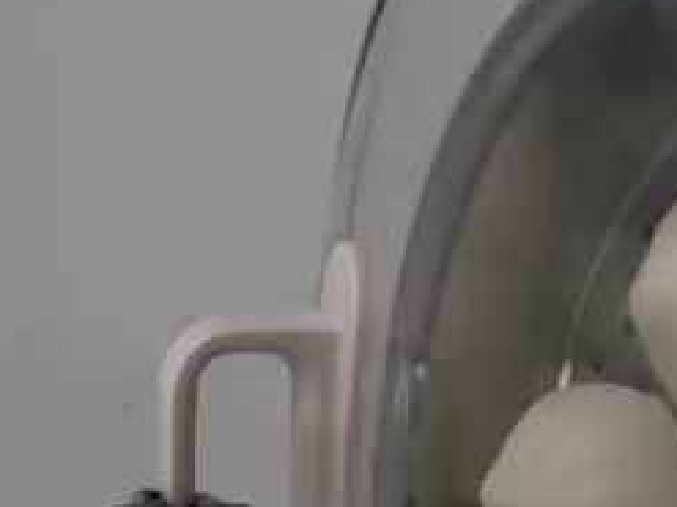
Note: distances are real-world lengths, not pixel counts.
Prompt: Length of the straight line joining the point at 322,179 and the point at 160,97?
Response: 11.1 cm

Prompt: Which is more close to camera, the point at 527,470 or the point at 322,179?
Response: the point at 527,470

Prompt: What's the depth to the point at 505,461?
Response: 32.4 cm

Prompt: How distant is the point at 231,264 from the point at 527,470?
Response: 28.9 cm

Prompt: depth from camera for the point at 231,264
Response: 56.3 cm

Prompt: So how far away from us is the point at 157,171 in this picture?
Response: 54.7 cm

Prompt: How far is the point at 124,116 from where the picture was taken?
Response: 54.0 cm

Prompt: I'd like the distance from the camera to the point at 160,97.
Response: 54.4 cm

